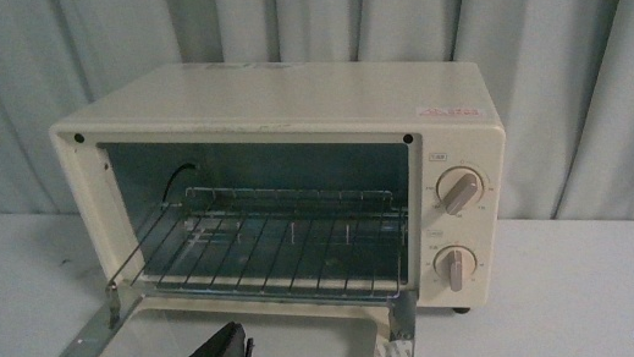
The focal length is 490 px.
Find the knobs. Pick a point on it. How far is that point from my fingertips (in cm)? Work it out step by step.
Where the fingertips would meet: pixel (421, 326), depth ≈ 10.0 cm
Knobs: pixel (459, 191), depth ≈ 37.2 cm
Ahead = object depth - fingertip depth = 37.2 - 10.0 = 27.2 cm
Right of the fingertips ≈ 5.1 cm
Down from the fingertips ≈ -4.2 cm
Straight-line distance = √(ahead² + right² + down²) = √(27.2² + 5.1² + (-4.2)²) = 28.0 cm
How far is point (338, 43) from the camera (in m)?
0.52
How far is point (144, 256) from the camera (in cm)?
45.0
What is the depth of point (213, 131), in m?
0.37
